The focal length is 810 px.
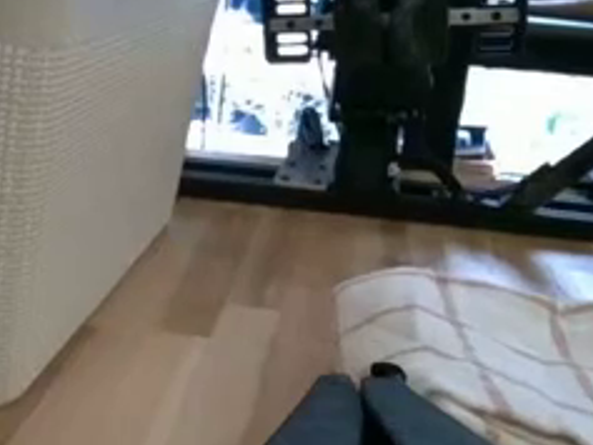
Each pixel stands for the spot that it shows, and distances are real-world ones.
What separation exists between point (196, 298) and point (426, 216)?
0.290 meters

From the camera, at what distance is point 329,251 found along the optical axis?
0.687m

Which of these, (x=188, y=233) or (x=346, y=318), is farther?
(x=188, y=233)

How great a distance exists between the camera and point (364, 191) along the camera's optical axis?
2.552 feet

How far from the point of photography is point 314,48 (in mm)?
611

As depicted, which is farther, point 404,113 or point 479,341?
point 404,113

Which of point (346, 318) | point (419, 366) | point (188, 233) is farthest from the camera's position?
point (188, 233)

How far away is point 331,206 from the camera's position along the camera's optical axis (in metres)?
0.785

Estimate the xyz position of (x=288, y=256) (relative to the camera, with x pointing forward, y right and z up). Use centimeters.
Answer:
(67.3, -0.7, -2.9)

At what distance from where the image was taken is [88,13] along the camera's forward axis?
0.366m

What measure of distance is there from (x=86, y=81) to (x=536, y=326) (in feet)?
0.888

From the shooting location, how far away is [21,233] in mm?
379

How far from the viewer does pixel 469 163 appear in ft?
2.907

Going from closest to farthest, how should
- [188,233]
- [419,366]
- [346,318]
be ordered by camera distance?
[419,366] < [346,318] < [188,233]

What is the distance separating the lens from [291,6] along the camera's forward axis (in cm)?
61.2

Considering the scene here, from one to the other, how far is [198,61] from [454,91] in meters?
0.300

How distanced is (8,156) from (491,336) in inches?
9.87

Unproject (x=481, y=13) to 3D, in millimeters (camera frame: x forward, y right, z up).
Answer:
(602, 133, 150)

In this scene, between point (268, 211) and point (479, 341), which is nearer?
point (479, 341)

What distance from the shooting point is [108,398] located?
0.443 meters

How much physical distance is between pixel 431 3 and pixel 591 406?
0.989 ft

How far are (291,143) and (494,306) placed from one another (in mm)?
482

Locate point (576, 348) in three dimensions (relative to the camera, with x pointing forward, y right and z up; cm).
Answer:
(43.8, 15.0, -6.8)
